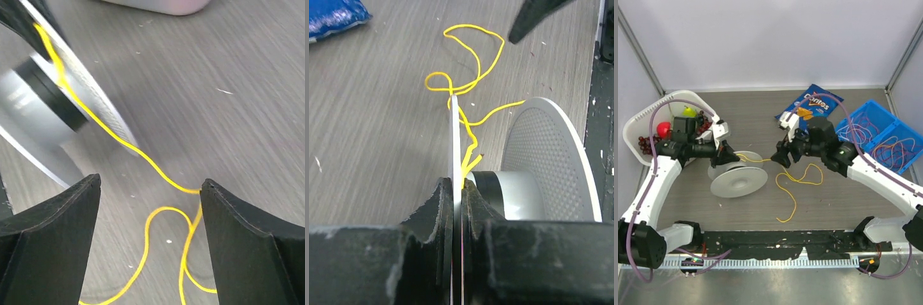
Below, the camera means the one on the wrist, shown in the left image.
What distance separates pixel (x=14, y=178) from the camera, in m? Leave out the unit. 0.387
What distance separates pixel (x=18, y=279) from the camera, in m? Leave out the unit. 0.064
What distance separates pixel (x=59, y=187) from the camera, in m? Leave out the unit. 0.376
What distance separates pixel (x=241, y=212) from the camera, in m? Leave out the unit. 0.089
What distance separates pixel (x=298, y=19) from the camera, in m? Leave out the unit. 0.406
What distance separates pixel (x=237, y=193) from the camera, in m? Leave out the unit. 0.347
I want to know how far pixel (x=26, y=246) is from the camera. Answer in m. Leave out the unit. 0.065
